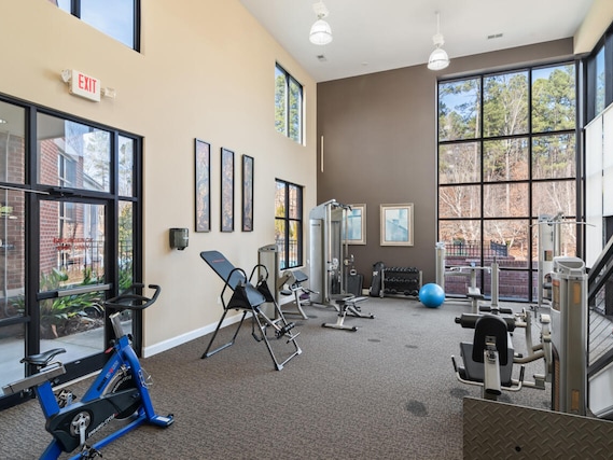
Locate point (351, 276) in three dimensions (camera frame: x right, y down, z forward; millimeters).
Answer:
(1067, 1087, 8108)

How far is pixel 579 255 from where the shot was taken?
6837 mm

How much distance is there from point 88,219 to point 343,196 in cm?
603

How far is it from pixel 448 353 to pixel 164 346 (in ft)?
11.4

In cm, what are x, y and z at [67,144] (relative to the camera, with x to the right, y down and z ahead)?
(-236, -84, 343)

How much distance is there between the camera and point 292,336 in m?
4.49

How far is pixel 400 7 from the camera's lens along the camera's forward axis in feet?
19.2

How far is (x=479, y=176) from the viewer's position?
764 cm

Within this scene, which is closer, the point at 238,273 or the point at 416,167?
the point at 238,273

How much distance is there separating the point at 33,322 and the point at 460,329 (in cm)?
530

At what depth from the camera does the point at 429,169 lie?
7856 mm

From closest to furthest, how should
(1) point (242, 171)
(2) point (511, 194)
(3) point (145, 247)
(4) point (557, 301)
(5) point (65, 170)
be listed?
(4) point (557, 301) < (5) point (65, 170) < (3) point (145, 247) < (1) point (242, 171) < (2) point (511, 194)

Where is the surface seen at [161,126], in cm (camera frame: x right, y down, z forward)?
(-181, -129, 432)

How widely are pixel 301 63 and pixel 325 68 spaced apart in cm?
61

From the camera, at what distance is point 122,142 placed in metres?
3.97

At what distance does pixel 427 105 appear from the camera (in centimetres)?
788

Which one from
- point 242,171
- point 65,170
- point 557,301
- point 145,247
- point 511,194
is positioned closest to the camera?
point 557,301

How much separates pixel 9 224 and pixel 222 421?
8.00 feet

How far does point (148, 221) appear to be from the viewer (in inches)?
164

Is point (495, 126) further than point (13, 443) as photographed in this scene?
Yes

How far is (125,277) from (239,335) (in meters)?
1.76

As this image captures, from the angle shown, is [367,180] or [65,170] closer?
[65,170]

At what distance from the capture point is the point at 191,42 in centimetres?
478
